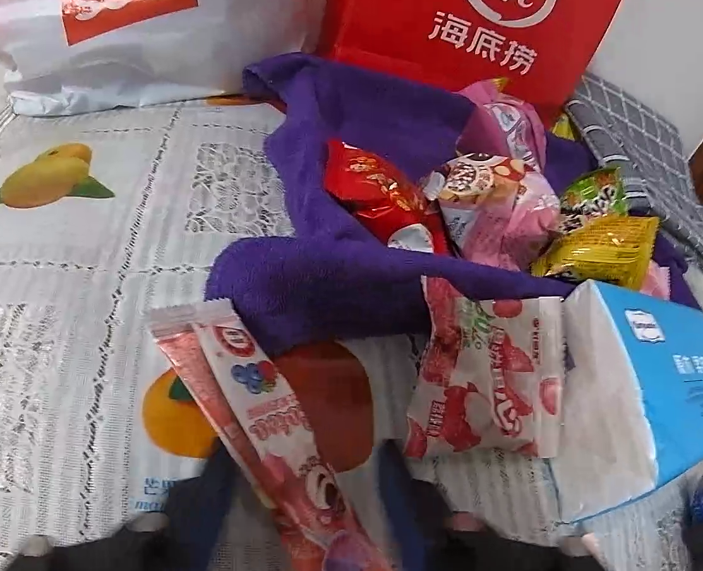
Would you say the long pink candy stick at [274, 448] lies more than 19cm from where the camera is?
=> No
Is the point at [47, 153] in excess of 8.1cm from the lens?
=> Yes
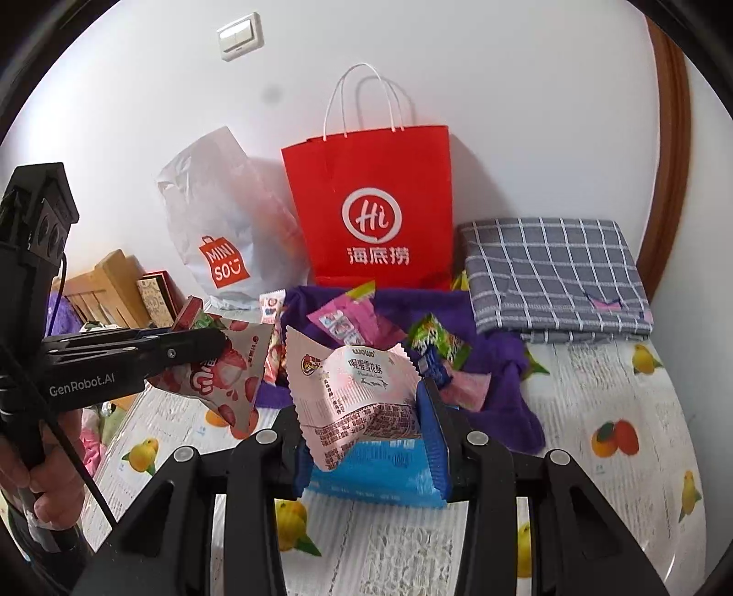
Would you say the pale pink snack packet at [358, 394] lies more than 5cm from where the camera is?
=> Yes
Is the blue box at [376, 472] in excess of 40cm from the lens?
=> No
